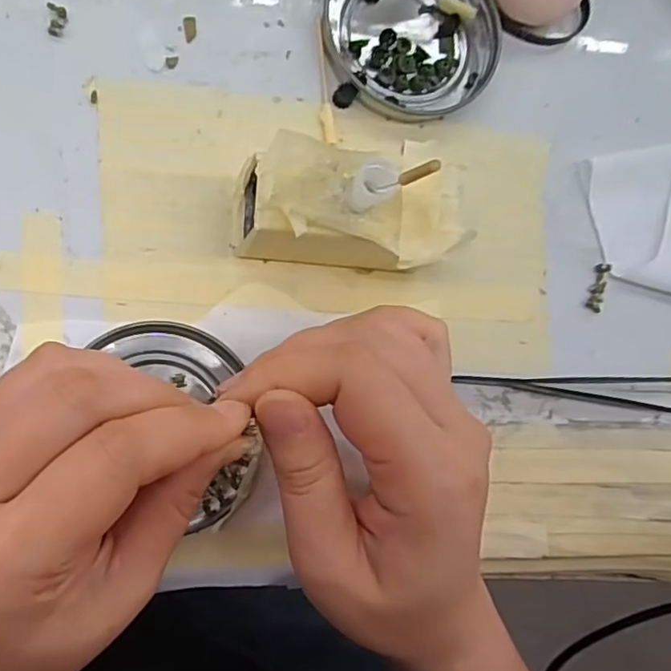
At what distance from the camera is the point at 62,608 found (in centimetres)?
13.9

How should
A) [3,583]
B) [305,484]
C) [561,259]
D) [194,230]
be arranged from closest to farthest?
1. [3,583]
2. [305,484]
3. [194,230]
4. [561,259]

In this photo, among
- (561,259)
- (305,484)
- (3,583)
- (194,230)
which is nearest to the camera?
(3,583)

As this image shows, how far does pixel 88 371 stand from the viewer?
0.458 feet

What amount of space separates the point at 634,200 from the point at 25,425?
0.947ft

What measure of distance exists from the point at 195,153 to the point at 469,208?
4.82 inches

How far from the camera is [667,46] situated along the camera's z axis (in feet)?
1.12

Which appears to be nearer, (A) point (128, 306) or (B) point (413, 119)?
(A) point (128, 306)

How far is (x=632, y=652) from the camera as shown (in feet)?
4.37

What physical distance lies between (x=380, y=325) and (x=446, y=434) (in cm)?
4.0

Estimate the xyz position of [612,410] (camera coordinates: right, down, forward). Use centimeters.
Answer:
(11.7, 3.6, 29.5)

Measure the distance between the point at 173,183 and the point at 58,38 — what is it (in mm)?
74

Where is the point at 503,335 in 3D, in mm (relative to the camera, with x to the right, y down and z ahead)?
(69, 2, 283)

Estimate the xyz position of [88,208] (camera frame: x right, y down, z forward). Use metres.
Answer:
(-0.099, -0.050, 0.229)

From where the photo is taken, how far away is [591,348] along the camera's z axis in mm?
297

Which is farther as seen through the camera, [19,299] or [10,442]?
[19,299]

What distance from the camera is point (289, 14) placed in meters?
0.27

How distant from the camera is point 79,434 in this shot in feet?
0.44

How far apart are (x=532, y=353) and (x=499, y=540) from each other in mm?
82

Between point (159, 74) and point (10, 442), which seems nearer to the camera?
point (10, 442)

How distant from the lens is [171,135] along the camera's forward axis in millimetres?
246

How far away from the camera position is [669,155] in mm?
325
